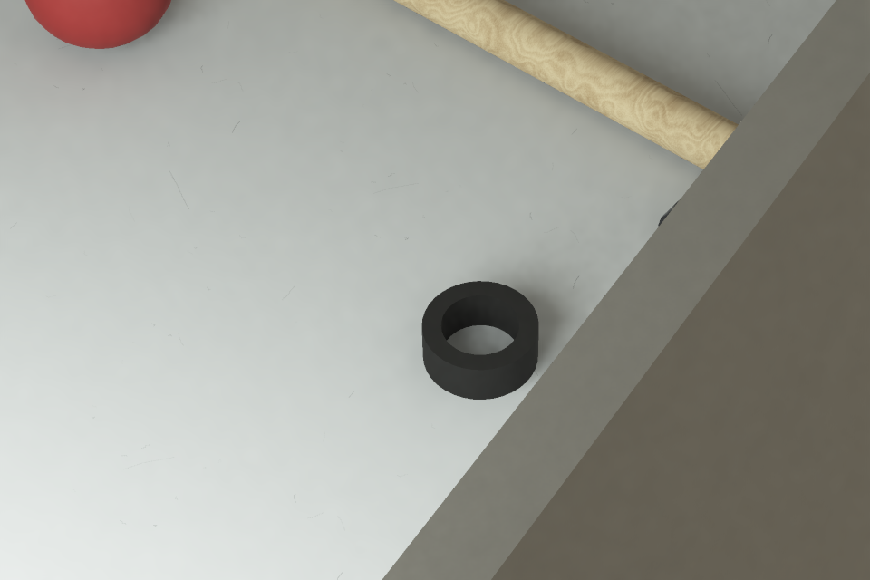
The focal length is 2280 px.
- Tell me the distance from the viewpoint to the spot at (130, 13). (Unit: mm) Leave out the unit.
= 1034
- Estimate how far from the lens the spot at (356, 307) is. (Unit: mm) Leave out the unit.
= 960
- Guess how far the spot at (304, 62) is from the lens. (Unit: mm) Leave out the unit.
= 1061
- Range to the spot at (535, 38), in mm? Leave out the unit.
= 1033
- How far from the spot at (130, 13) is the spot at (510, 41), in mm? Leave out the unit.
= 173
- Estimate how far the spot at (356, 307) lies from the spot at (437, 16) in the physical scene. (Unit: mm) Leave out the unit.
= 171
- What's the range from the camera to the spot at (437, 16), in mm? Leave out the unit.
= 1060
